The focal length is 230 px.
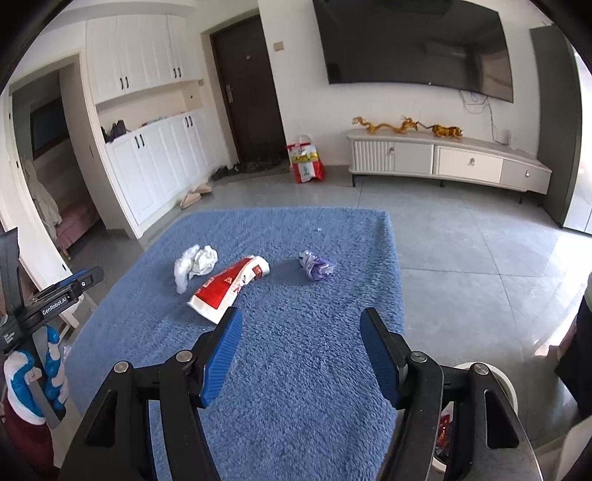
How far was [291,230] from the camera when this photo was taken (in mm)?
452

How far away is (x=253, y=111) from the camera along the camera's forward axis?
2.330m

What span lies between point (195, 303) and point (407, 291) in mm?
794

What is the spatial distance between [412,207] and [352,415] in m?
1.398

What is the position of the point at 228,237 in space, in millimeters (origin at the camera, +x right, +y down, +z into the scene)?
(-156, -32, 476)

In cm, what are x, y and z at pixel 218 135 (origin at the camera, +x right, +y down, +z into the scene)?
(-101.9, -144.8, 243.3)

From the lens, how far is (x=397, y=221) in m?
1.224

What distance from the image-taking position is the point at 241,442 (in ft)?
0.551

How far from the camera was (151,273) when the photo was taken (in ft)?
1.406

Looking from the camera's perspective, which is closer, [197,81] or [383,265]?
[383,265]

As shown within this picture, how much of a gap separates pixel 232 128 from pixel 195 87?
77.8cm

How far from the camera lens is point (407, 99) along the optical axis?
4.280ft

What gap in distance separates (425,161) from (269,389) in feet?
5.400

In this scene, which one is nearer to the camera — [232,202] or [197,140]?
[232,202]

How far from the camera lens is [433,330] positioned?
674 millimetres

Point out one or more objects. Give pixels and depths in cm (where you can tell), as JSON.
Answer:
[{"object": "low cabinet", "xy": [444, 163], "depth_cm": 129.0}, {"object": "small purple wad", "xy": [316, 266], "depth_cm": 32.4}, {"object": "white bin", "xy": [507, 389]}, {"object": "shopping bag", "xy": [305, 159], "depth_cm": 170.7}, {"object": "wall television", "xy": [414, 44]}, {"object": "red-and-white wrapper", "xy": [229, 287], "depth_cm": 30.9}]

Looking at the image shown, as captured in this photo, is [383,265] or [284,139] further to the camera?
[284,139]

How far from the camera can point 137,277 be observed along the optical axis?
1.407ft
